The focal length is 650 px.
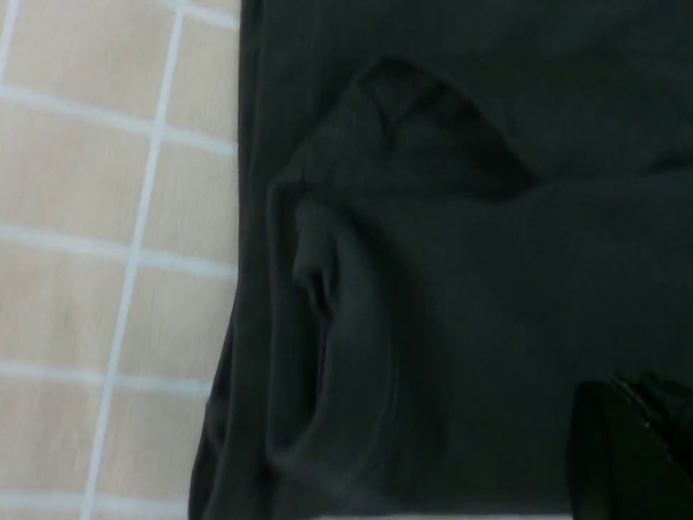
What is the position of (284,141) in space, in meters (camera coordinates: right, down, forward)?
(-0.020, -0.039, 0.217)

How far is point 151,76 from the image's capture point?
20.5 centimetres

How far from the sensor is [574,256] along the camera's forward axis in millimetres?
232

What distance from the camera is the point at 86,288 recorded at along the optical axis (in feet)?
0.68

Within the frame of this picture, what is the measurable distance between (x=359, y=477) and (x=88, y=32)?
0.16 metres

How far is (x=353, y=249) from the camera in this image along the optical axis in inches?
8.13

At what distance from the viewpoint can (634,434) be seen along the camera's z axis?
9.0cm

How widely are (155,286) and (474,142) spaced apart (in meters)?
0.12

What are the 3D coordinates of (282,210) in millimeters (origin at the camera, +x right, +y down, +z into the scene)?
(-21, -16, 215)

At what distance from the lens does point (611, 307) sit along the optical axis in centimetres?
23.7

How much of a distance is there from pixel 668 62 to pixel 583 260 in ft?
0.30

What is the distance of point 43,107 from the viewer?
0.20 meters

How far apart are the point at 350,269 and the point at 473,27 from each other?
0.323 ft

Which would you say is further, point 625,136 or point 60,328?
point 625,136

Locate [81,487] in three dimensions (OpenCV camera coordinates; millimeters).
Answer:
(-84, 72, 210)

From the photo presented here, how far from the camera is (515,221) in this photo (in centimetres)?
22.7

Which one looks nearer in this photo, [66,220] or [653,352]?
[66,220]

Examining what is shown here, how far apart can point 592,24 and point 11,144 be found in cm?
20.3

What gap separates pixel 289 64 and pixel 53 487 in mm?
153

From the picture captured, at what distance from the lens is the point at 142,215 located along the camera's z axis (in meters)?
0.21

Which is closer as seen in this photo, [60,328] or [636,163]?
[60,328]
